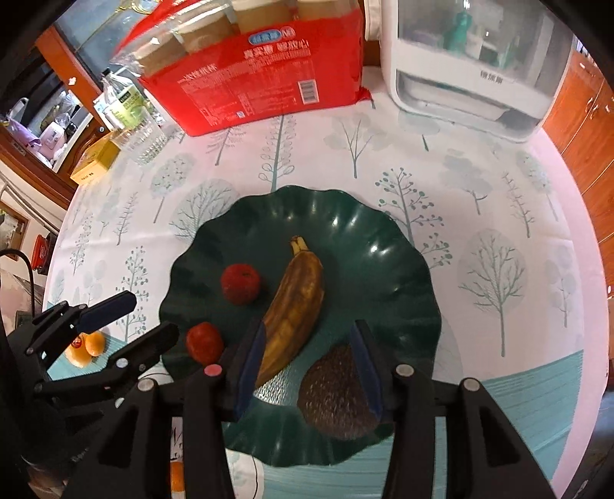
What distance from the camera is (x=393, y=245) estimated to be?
180mm

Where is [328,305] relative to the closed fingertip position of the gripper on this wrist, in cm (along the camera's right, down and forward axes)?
(1.6, -0.3, 5.9)

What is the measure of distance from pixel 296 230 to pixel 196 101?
0.774 ft

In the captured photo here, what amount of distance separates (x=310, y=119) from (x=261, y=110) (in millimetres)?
72

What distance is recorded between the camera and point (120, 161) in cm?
35.5

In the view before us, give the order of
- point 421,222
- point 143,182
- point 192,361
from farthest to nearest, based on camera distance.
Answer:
point 143,182 → point 421,222 → point 192,361

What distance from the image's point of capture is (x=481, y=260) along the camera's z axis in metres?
0.184

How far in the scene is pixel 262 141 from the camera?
276 mm

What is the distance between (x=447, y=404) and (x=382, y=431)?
4.02 inches

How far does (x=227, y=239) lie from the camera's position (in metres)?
0.215

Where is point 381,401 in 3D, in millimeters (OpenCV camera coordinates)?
(25, 46, 66)

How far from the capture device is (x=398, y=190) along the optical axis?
22.1 centimetres

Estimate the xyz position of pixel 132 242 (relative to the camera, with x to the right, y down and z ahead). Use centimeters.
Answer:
(-24.7, -3.1, 26.2)

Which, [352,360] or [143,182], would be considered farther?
[143,182]

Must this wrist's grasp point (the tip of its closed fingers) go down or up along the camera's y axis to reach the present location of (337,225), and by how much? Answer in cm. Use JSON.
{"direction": "up", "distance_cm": 7.0}

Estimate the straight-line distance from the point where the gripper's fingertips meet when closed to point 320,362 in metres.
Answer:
0.030

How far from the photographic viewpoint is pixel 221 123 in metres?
0.287

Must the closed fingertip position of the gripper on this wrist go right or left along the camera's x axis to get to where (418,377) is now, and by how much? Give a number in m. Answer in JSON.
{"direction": "right", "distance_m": 0.039}

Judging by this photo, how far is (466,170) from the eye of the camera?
0.216 metres

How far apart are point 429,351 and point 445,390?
0.092 metres

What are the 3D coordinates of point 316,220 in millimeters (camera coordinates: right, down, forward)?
(7, -39, 207)

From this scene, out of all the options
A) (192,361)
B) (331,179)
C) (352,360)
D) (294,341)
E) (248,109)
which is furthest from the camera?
(248,109)

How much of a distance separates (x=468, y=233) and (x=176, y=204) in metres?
0.345

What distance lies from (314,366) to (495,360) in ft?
0.564

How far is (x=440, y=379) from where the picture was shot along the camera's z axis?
16.0 centimetres

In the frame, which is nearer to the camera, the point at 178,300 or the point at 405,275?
the point at 405,275

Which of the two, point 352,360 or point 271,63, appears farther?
point 271,63
